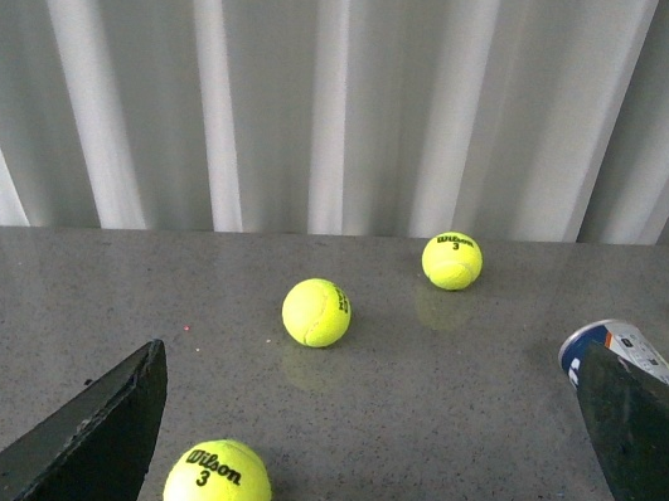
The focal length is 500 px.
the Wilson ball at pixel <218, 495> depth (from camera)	301 mm.
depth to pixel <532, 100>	634 mm.
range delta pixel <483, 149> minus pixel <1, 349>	185 mm.
